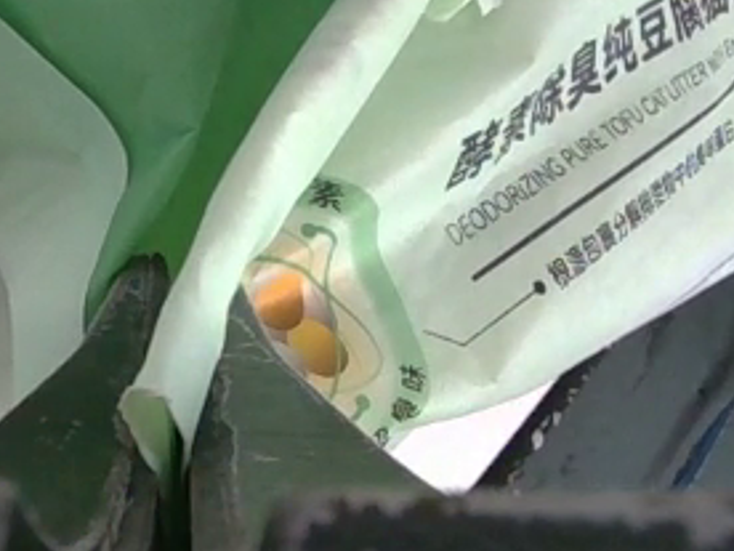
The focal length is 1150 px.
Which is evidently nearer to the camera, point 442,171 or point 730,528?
point 730,528

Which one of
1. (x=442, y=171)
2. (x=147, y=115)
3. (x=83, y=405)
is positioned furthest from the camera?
(x=442, y=171)

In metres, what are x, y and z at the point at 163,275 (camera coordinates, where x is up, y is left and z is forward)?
(0.000, 0.025, 0.138)

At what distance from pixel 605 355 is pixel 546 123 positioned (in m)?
0.163

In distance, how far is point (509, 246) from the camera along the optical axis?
0.195 meters

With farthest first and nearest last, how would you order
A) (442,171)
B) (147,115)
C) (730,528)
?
(442,171)
(147,115)
(730,528)

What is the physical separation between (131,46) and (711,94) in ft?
0.467

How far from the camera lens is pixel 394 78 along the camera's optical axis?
17.4 centimetres

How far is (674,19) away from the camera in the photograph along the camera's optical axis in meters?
0.225

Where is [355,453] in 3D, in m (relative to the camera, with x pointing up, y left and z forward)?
(-0.013, 0.001, 0.087)

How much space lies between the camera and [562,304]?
20.1 centimetres

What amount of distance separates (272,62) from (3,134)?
1.50 inches

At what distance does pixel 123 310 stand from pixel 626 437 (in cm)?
26.2

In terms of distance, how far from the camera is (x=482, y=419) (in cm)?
30.1

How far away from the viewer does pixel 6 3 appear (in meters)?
0.135

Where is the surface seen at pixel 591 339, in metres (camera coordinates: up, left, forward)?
(-0.010, -0.038, 0.207)

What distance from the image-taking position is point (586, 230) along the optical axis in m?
0.208

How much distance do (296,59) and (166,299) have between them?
0.116ft

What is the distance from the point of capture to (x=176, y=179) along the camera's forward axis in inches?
5.40

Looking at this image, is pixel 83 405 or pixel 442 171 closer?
pixel 83 405

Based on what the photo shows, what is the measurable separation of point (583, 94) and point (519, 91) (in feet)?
0.068

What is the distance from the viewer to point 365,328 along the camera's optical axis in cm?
17.1

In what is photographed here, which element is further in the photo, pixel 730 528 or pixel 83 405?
pixel 83 405
